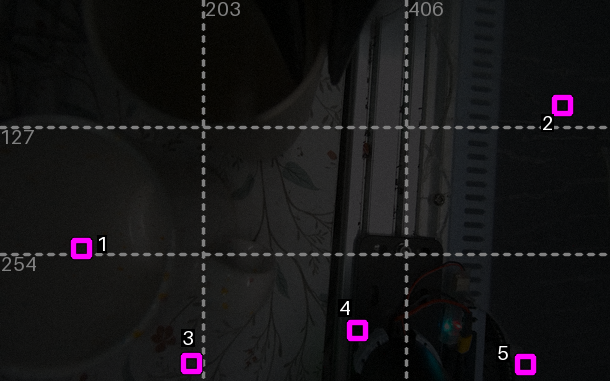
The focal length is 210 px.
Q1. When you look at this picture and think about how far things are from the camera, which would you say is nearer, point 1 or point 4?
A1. point 1

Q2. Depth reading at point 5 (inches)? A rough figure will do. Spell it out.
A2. seven inches

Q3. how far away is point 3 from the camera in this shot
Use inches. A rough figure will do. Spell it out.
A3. seven inches

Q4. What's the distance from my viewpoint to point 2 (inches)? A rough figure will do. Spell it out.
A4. seven inches

